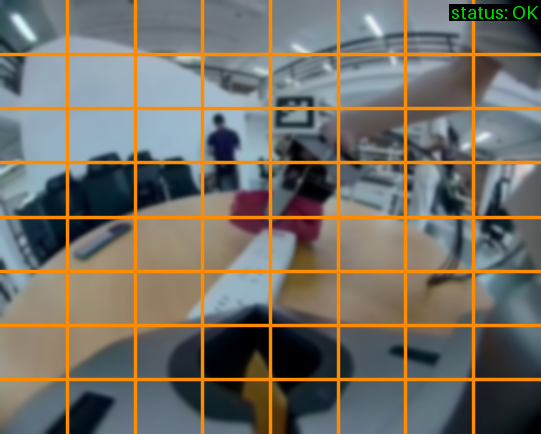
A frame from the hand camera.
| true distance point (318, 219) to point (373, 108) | 185 mm. |
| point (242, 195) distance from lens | 242 mm. |
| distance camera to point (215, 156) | 2239 mm. |
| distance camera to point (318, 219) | 236 mm. |
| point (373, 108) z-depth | 176 mm. |
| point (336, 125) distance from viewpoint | 197 mm. |
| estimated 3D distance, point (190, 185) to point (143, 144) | 998 mm. |
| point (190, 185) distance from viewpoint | 2284 mm. |
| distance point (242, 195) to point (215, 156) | 2344 mm. |
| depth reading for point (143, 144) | 1771 mm. |
